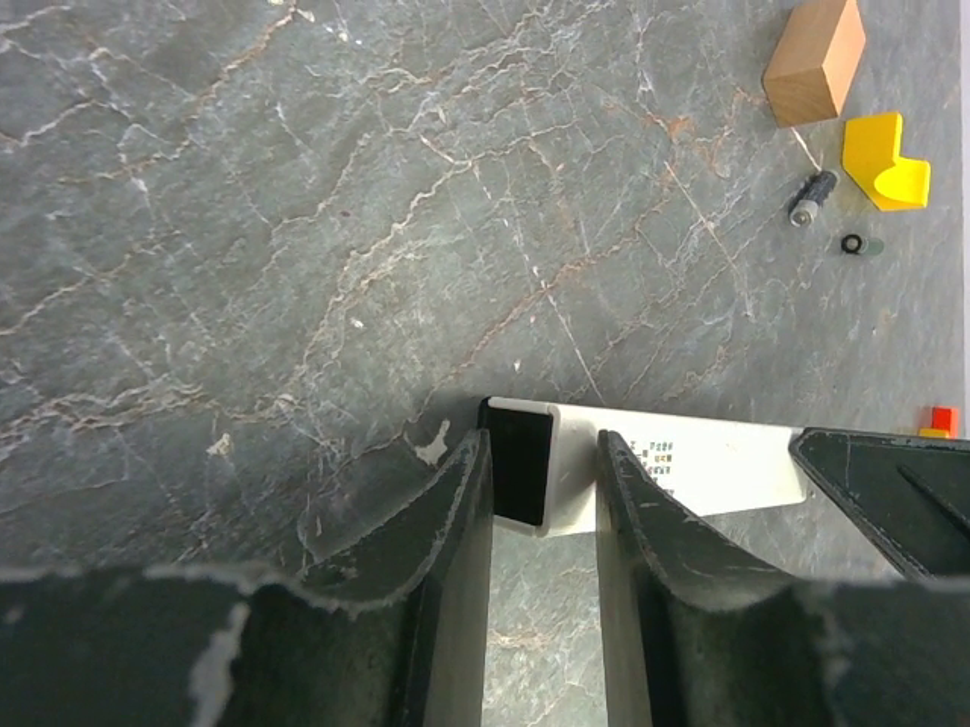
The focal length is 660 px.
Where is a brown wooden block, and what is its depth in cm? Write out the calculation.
Pixel: (813, 67)
Opposite edges: (776, 48), (854, 76)
Apparent span = sqrt((854 - 776)^2 + (76 - 48)^2) = 83 px
Actual span ≈ 3.3 cm
Distance = focal length * actual span / apparent span = 660 * 3.3 / 83 = 26.2 cm
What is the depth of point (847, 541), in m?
0.38
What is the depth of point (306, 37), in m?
0.12
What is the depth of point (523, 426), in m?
0.14
